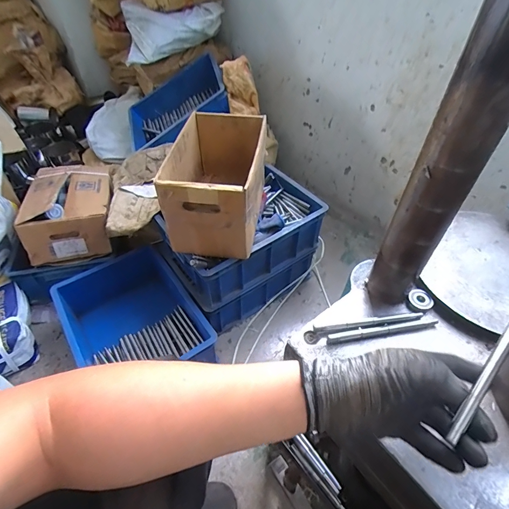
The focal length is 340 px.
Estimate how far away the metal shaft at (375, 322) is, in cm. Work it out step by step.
Edges: (312, 331), (423, 314)
Physical size ~ 16.2 cm
Apparent size = sqrt((423 - 312)**2 + (331 - 314)**2) = 112 px
Distance = focal length * physical size / apparent size = 340 * 16.2 / 112 = 49.2 cm
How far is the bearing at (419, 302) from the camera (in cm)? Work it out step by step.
Edges: (407, 302), (434, 303)
Physical size ~ 4.2 cm
Apparent size = sqrt((434 - 407)**2 + (303 - 302)**2) = 27 px
Distance = focal length * physical size / apparent size = 340 * 4.2 / 27 = 52.9 cm
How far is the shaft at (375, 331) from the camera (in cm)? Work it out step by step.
Edges: (326, 341), (438, 321)
Physical size ~ 16.2 cm
Apparent size = sqrt((438 - 326)**2 + (341 - 321)**2) = 114 px
Distance = focal length * physical size / apparent size = 340 * 16.2 / 114 = 48.3 cm
